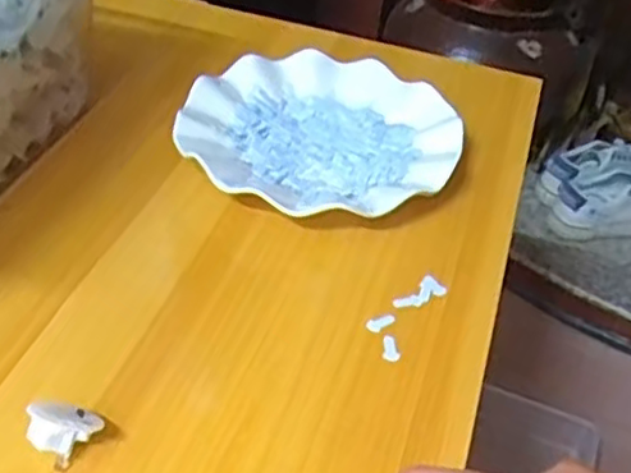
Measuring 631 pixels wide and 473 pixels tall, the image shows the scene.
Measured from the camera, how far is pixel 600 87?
142.4cm

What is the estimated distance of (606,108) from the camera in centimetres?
143.4

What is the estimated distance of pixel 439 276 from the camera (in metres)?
0.475

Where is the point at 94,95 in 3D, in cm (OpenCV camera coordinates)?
(-15.3, -9.8, 56.8)

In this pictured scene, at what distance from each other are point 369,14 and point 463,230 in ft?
2.851

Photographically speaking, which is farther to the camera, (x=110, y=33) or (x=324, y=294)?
(x=110, y=33)

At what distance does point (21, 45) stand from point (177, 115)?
0.361ft

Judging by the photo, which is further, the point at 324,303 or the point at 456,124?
the point at 456,124

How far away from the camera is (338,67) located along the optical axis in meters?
0.621

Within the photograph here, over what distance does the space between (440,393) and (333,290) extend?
0.087 meters

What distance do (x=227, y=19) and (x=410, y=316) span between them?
376 mm

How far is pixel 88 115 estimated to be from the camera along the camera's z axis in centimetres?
55.8

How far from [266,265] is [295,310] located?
0.039 meters

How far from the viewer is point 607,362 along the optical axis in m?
1.127

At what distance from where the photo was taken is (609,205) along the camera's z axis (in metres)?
1.219

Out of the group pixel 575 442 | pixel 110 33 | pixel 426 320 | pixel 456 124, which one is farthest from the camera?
pixel 575 442

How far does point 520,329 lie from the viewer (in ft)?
3.728

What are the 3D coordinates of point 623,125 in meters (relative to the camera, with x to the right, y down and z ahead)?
(0.543, -0.195, 1.424)

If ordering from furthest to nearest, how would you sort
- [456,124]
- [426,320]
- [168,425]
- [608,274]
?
[608,274]
[456,124]
[426,320]
[168,425]

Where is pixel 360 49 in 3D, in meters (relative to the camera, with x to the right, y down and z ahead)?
(0.038, -0.159, 0.690)

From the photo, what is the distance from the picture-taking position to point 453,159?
53.7cm

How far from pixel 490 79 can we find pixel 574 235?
0.644 meters

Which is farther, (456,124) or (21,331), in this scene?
(456,124)
